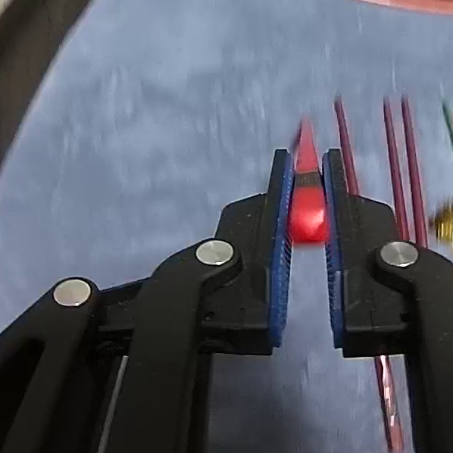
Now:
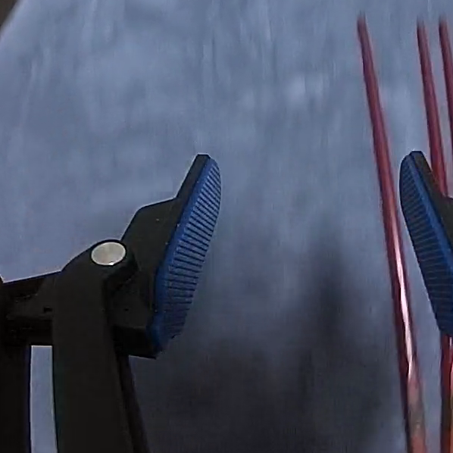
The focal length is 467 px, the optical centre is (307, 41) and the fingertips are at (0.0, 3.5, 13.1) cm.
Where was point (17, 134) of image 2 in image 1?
[56, 193]
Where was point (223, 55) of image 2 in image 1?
[227, 129]
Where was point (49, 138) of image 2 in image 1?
[85, 197]
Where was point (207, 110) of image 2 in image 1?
[217, 175]
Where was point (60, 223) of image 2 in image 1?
[101, 265]
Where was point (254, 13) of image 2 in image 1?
[250, 93]
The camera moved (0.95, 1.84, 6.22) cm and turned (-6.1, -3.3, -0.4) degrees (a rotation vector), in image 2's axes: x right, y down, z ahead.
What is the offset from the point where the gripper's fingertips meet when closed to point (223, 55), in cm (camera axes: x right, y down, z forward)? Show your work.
Same point in image 1: (227, 129)
Lens distortion: small
With the camera's turn undone = (227, 129) rotated by (6.1, 3.3, 0.4) degrees = (255, 77)
Parallax in x = 255 - 223 = 32 px
Pixels from centre = 255 - 307 = -52 px
Depth = (focal length * move right - pixels from centre * move ahead) / parallax = (467 * 0.95 - (-52) * 6.22) / 32 = (443.65 - (-323.44)) / 32 = 767.09 / 32 = 24.0 cm
Right of the camera = (x - centre x) * depth / focal length = (223 - 307) * 24.0 / 467 = -4.3 cm
Down from the camera = (y - centre y) * depth / focal length = (55 - 41) * 24.0 / 467 = 0.7 cm
Offset = (right, down, depth) - fingertips = (-4.3, 0.7, 24.0) - (0.0, 3.5, 13.1) = (-4.3, -2.8, 10.9) cm
Between the fingers? no
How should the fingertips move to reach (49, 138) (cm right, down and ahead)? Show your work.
Same point in image 1: (85, 197)
Lens distortion: large, but it mostly cancels out here
With the camera's turn undone = (85, 197) rotated by (6.1, 3.3, 0.4) degrees = (122, 139)
Parallax in x = 122 - 49 = 73 px
Pixels from centre = 122 - 307 = -185 px
Depth = (focal length * move right - pixels from centre * move ahead) / parallax = (467 * 0.95 - (-185) * 6.22) / 73 = (443.65 - (-1150.7)) / 73 = 1594.35 / 73 = 21.8 cm
Right of the camera ~ -13.8 cm
Down from the camera ~ 5.2 cm
Offset = (right, down, depth) - fingertips = (-13.8, 5.2, 21.8) - (0.0, 3.5, 13.1) = (-13.8, 1.7, 8.7) cm
Between the fingers? no
